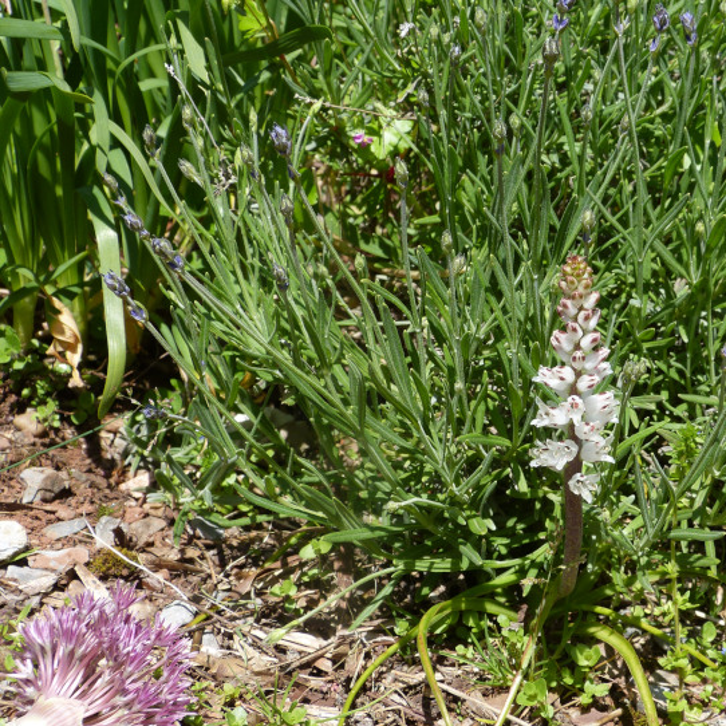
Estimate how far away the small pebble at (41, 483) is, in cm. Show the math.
Edge pixels: (20, 479), (69, 479)
Physical size ~ 2.7 cm
Size in the image = 69 - 20 = 49 px
Focal length ~ 1640 px
Distance from the camera = focal length * physical size / size in the image = 1640 * 2.7 / 49 = 90.4 cm
